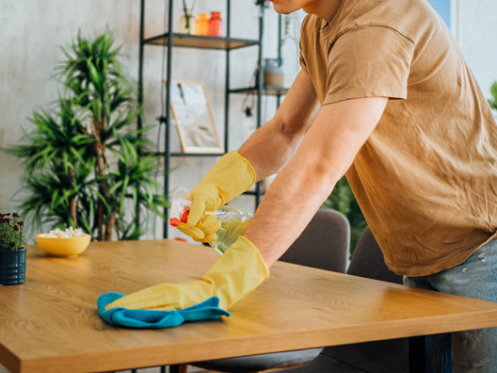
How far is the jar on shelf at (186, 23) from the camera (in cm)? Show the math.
Edges: (188, 12), (188, 34)
Actual size ≈ 11.1 cm
Apparent size = 34 − 12 = 22 px
Focal length ≈ 700 px
Distance = focal length × actual size / apparent size = 700 × 11.1 / 22 = 353.2 cm
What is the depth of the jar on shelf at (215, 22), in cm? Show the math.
Edges: (215, 11), (214, 36)
Actual size ≈ 13.0 cm
Apparent size = √((215 − 214)² + (36 − 11)²) = 25 px
Distance = focal length × actual size / apparent size = 700 × 13.0 / 25 = 364.0 cm
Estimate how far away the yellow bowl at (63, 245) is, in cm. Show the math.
Edges: (36, 242), (89, 243)
Actual size ≈ 14.6 cm
Apparent size = √((89 − 36)² + (243 − 242)²) = 53 px
Distance = focal length × actual size / apparent size = 700 × 14.6 / 53 = 192.8 cm
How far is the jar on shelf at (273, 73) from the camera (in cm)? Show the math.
Edges: (273, 58), (273, 88)
Actual size ≈ 15.8 cm
Apparent size = 88 − 58 = 30 px
Distance = focal length × actual size / apparent size = 700 × 15.8 / 30 = 368.7 cm
